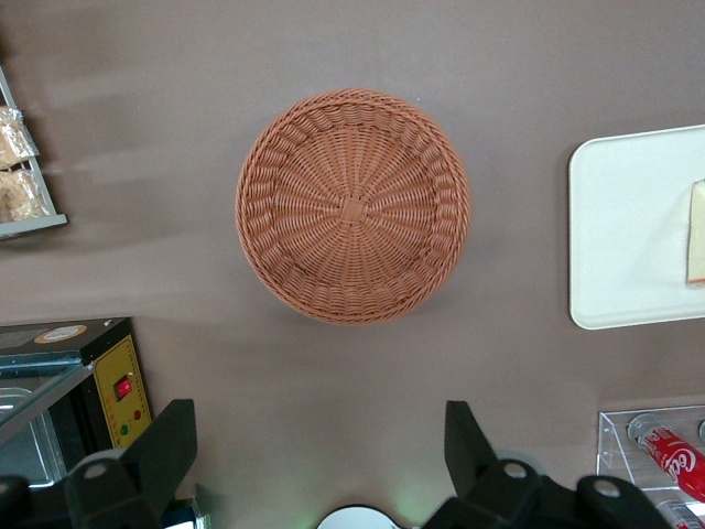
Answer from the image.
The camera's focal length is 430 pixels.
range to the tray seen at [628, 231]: 0.582 meters
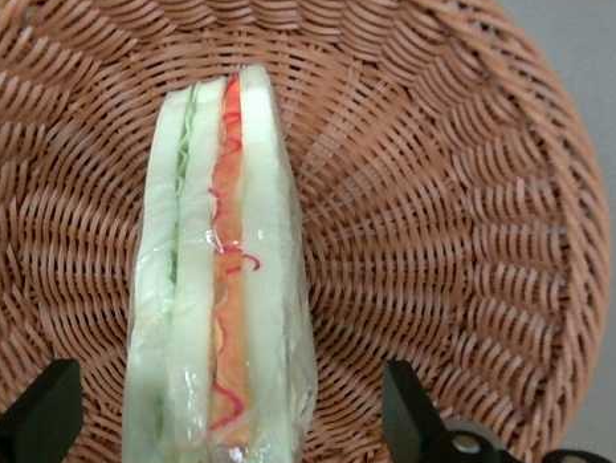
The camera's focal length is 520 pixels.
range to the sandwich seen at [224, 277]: 0.160 meters
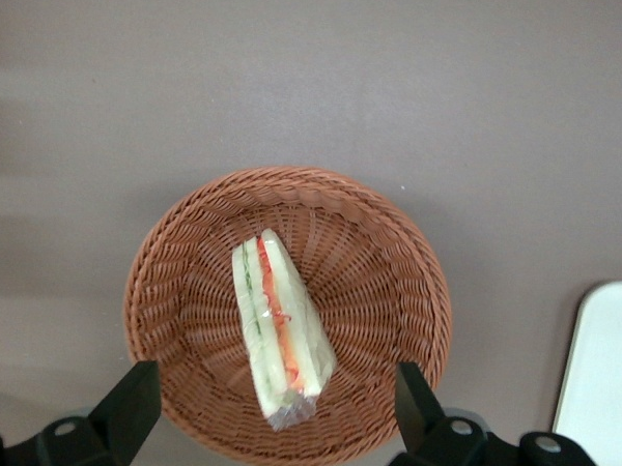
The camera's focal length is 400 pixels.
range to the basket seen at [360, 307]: 0.394 meters
